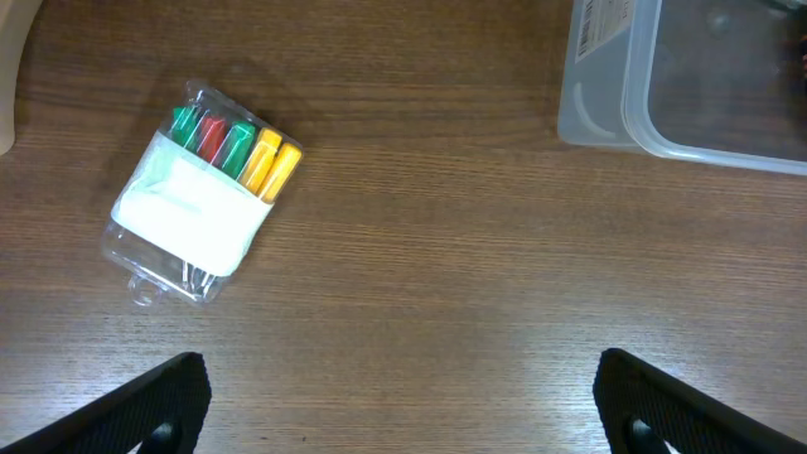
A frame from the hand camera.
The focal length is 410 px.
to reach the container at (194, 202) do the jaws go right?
No.
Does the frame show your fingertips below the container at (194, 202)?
Yes.
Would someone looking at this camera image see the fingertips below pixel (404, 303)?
Yes.
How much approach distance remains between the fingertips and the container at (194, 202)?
12.8 centimeters.
